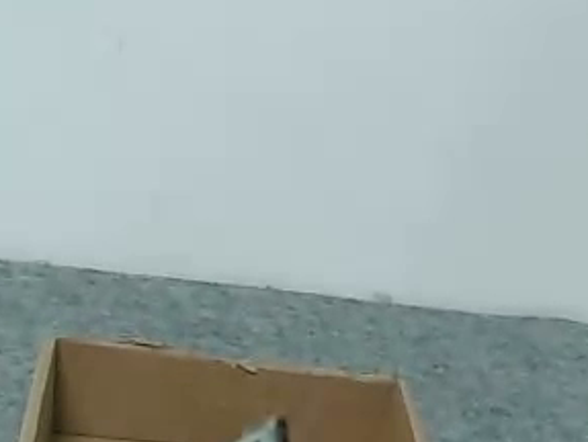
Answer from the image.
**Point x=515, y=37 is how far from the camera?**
56.5 cm.

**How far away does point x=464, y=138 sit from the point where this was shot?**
60.0 cm.

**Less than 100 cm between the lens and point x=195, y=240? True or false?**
True.

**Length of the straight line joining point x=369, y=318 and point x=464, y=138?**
13.4 cm.

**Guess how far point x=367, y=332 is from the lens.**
59.3 cm.

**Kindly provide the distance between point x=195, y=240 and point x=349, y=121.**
13.4 cm.

